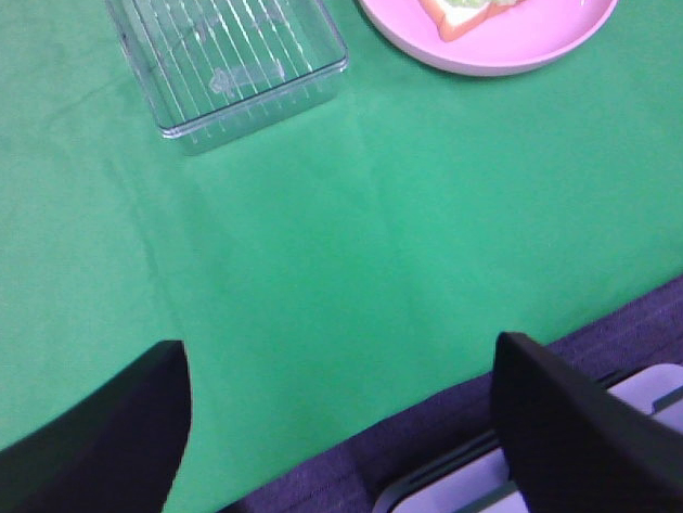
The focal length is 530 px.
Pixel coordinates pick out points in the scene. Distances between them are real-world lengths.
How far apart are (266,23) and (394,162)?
0.485 ft

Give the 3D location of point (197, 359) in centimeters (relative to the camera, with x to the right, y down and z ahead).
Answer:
(-9.2, 6.6, 34.6)

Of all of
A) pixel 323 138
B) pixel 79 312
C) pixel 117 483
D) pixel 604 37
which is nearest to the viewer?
pixel 117 483

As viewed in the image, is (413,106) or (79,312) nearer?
(79,312)

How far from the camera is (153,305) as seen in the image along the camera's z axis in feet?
1.160

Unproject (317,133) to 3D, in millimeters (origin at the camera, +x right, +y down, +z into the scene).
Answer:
(-18, -90, 387)

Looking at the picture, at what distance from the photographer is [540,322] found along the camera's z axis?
36.2cm

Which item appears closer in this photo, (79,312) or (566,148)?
(79,312)

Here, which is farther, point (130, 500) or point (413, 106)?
point (413, 106)

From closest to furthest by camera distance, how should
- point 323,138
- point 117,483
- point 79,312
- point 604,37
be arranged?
point 117,483 < point 79,312 < point 323,138 < point 604,37

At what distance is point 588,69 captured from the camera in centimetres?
40.8

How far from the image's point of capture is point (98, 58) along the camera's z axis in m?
0.394

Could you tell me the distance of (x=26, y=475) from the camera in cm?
7.0

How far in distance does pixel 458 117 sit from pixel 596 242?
132 millimetres

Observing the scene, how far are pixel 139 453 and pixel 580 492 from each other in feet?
0.237

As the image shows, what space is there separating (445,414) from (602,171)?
209 mm

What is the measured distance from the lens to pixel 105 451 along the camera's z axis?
81 millimetres

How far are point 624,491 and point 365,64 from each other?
1.226 feet

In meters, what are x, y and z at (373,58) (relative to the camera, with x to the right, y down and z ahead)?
(0.024, -0.151, 0.403)

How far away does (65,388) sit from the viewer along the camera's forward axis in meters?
0.339

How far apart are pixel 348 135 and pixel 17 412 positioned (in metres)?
0.280

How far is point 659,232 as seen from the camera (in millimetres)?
381

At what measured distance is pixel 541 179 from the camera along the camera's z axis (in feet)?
1.267
